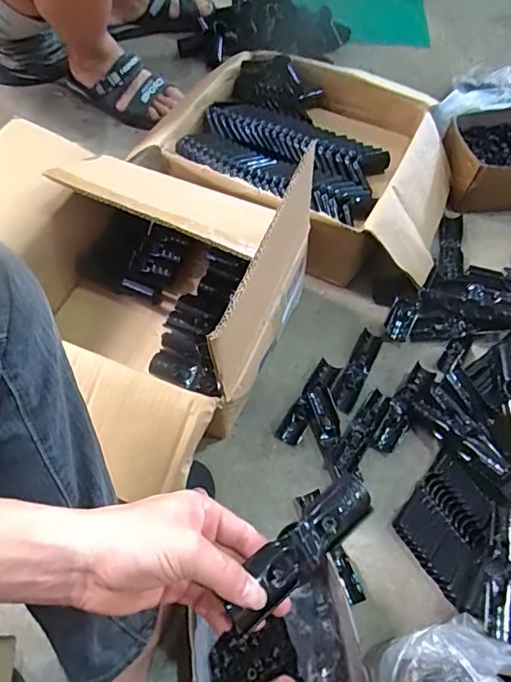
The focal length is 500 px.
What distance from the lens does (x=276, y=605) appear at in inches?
13.29

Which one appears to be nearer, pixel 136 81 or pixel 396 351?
pixel 396 351

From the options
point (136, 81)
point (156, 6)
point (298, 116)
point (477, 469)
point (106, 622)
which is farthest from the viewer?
point (156, 6)

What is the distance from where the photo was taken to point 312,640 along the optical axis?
0.50m

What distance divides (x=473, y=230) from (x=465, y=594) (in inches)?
21.71

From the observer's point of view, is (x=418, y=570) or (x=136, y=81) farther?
(x=136, y=81)

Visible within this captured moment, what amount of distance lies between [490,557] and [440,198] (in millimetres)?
528

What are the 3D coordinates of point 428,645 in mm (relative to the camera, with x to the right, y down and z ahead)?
(159, 279, 462)

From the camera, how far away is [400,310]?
2.407ft

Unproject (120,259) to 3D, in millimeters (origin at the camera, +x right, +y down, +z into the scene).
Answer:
(-203, -122, 758)

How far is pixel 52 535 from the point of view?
0.29 metres

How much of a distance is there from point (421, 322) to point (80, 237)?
51.0 cm

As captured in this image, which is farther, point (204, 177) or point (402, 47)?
point (402, 47)

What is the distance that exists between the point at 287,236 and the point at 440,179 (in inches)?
14.03

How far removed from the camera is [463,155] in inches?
31.22

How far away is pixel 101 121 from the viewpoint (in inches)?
37.67

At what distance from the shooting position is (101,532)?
296mm

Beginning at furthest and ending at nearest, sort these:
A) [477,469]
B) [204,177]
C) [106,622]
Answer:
[204,177]
[477,469]
[106,622]

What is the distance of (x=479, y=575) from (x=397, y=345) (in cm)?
30.8

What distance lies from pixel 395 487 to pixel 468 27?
1.02m

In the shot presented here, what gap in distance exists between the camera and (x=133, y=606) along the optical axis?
31.3 cm

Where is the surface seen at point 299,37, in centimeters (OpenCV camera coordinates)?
(8.8, -60.8, 100.9)

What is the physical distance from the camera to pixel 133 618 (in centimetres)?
45.7
